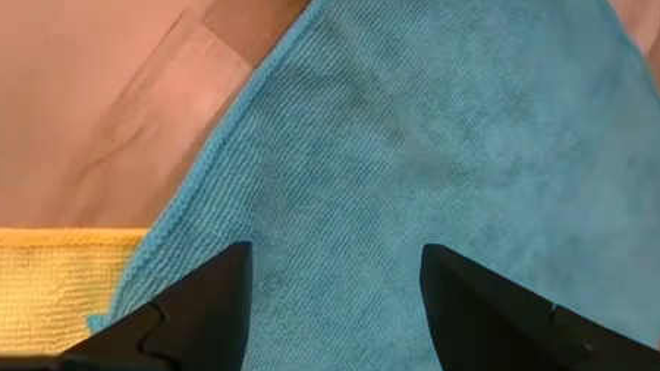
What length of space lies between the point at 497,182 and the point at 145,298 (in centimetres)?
17.0

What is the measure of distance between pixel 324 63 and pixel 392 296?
0.333ft

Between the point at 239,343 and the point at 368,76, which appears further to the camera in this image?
the point at 368,76

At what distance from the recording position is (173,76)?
0.519ft

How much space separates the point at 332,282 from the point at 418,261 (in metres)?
0.044

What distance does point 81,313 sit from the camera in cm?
13.9

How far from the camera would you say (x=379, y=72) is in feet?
0.661

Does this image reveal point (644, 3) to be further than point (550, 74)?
Yes

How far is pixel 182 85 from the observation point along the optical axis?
6.29 inches

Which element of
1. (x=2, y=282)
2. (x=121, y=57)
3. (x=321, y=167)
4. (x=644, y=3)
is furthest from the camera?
(x=644, y=3)

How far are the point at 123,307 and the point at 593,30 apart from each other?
0.281m

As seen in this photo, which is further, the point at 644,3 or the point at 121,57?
the point at 644,3

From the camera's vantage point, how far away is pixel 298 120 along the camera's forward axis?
0.182m

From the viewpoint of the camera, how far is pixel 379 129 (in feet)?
0.662

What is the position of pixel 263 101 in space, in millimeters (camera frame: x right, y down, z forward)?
(-25, -31, 174)

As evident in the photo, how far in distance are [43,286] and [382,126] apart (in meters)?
0.137

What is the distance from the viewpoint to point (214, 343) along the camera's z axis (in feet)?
0.239

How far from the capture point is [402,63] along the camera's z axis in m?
0.207

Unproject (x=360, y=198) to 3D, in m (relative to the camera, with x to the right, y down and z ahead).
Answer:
(0.012, 0.005, 0.197)

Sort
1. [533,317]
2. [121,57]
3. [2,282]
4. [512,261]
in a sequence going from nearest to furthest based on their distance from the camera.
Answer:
1. [533,317]
2. [2,282]
3. [121,57]
4. [512,261]

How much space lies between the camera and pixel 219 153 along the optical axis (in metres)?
0.165

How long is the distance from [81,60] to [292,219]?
0.090 m

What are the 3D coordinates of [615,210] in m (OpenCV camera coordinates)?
(0.167, 0.015, 0.287)
